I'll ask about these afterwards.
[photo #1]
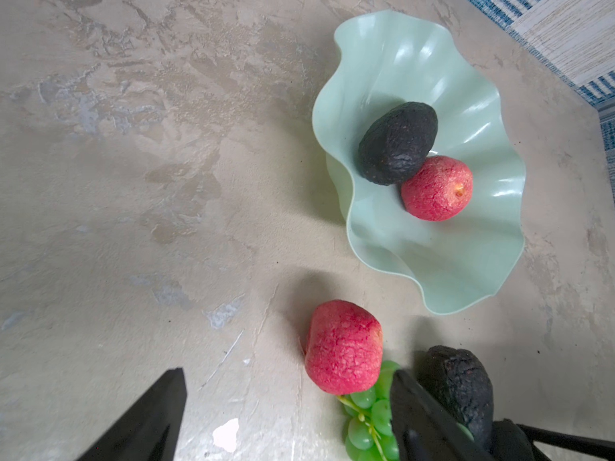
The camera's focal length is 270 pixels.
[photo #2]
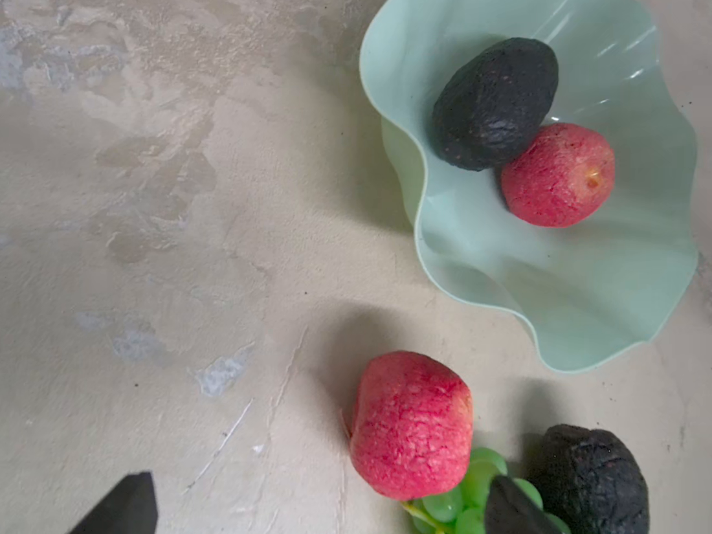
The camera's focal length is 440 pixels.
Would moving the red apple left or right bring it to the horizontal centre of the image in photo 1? left
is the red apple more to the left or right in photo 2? right
